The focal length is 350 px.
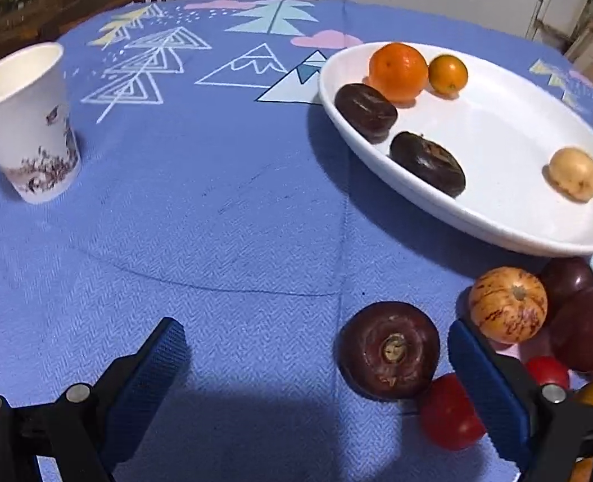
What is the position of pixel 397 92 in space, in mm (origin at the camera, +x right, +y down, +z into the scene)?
(74, -110, 233)

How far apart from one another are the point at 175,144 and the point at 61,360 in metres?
0.15

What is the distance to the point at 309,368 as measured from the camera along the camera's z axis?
0.14 m

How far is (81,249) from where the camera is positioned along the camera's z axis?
6.39 inches

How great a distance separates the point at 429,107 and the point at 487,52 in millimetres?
243

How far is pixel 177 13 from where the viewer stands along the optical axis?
36.6 cm

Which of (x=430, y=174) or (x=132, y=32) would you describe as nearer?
(x=430, y=174)

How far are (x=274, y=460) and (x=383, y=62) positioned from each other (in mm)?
254

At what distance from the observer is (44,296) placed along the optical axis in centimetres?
14.4

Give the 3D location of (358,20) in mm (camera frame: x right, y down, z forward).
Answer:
(75, -277, 367)

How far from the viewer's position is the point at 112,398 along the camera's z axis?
7.0 centimetres

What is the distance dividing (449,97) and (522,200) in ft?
0.43

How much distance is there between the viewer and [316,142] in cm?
22.4

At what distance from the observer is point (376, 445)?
0.396ft

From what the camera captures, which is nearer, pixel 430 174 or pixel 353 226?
pixel 430 174

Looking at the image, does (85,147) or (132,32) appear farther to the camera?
(132,32)

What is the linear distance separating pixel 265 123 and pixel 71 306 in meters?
0.17

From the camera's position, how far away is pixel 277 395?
0.13 meters

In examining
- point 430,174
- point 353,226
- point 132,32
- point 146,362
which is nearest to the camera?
point 146,362

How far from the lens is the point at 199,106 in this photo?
244mm

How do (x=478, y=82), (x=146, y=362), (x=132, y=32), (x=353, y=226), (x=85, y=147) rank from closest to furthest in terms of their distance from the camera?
(x=146, y=362) → (x=353, y=226) → (x=85, y=147) → (x=478, y=82) → (x=132, y=32)

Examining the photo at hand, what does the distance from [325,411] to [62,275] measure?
147 mm

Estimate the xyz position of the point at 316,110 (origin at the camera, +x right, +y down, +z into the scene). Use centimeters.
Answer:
(1.4, -9.8, 24.7)
